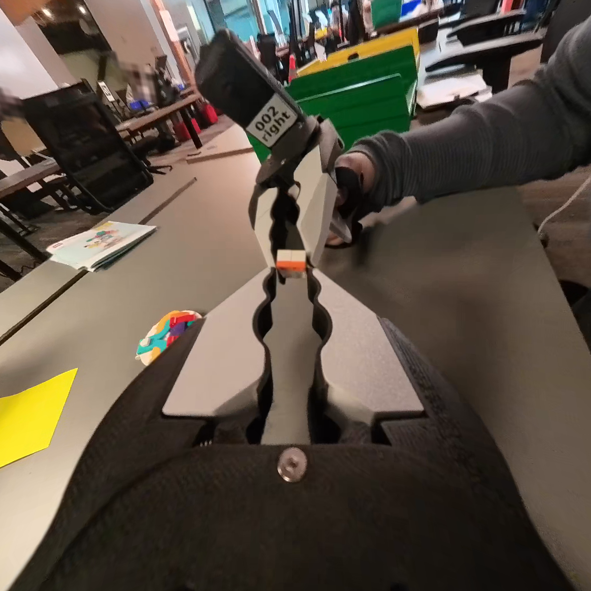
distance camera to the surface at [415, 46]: 67.7 cm
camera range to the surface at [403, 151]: 26.7 cm
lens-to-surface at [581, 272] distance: 91.6 cm
